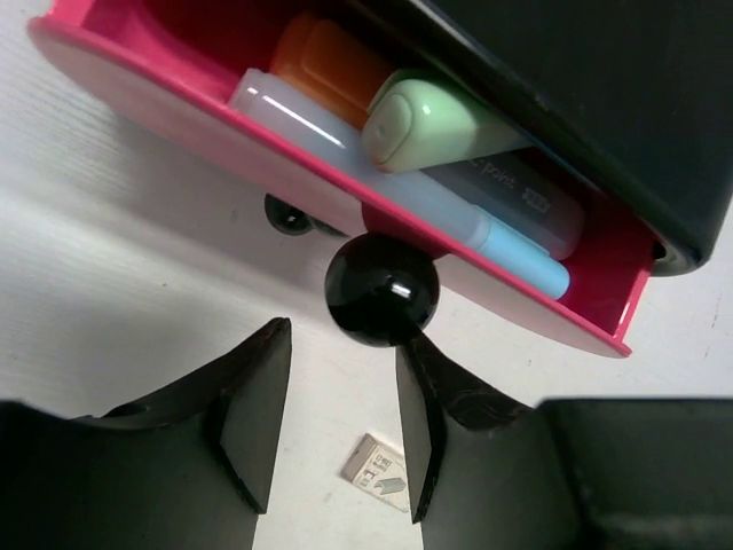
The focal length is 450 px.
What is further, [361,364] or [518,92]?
[361,364]

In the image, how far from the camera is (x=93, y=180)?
218mm

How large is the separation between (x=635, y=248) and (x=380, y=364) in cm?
18.4

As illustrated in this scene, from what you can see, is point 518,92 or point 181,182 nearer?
point 518,92

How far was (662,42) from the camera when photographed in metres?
0.111

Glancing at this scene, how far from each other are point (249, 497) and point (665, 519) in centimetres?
8.2

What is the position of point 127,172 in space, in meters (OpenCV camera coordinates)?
(-0.116, -0.054, 0.224)

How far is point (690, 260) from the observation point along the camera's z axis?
13.7 cm

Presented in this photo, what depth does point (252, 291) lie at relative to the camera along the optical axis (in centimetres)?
25.9

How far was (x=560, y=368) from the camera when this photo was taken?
38.0 centimetres

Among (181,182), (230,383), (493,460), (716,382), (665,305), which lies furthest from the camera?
(716,382)

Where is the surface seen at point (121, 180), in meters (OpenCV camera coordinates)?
(-0.118, -0.049, 0.223)

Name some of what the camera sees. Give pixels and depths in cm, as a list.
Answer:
- orange-tipped (325,64): 11.5 cm

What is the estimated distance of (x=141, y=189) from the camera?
0.228 meters

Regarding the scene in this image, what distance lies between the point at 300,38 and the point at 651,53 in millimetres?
87

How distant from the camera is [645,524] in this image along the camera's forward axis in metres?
0.029

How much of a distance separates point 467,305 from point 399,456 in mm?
116

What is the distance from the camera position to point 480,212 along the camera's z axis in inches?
5.25
